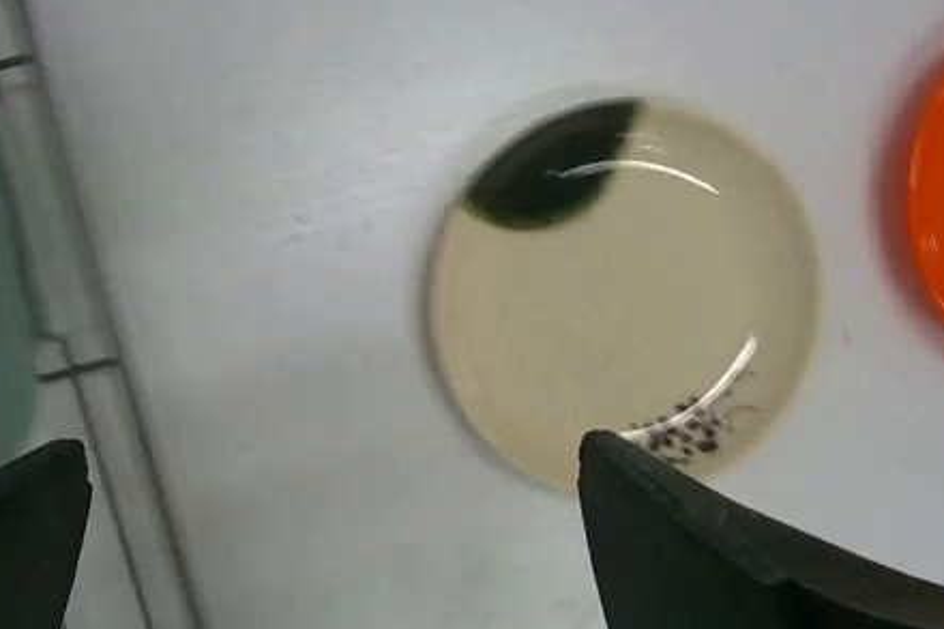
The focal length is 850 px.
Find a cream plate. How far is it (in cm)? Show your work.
Position in the image: (627, 273)
Opposite edges: (430, 317), (815, 265)
Apparent span = sqrt((815 - 430)^2 + (317 - 265)^2) = 388 px
Actual span: about 15.3 cm
Distance from the camera = focal length * actual span / apparent span = 850 * 15.3 / 388 = 33.5 cm
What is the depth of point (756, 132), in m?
0.328
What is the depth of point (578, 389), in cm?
33.1
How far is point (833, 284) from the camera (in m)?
0.333
